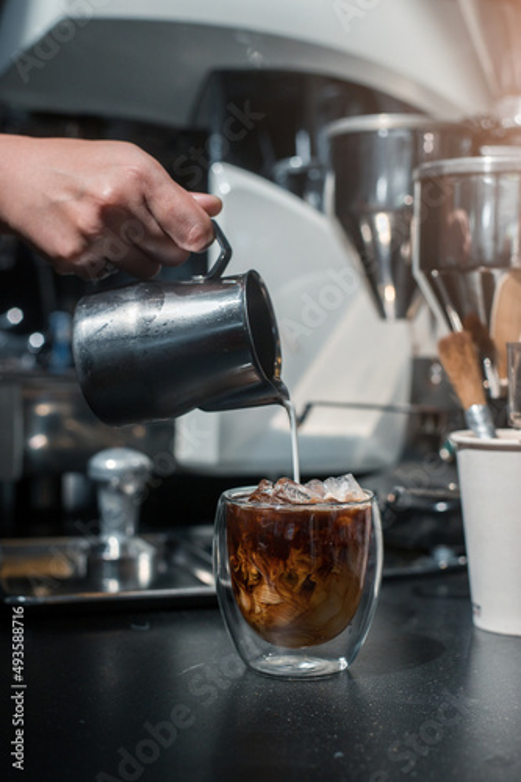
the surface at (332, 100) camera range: 49 inches.
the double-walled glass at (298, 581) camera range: 25 inches.
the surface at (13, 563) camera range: 37 inches.
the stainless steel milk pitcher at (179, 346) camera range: 27 inches.
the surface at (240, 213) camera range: 45 inches.
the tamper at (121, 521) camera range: 36 inches.
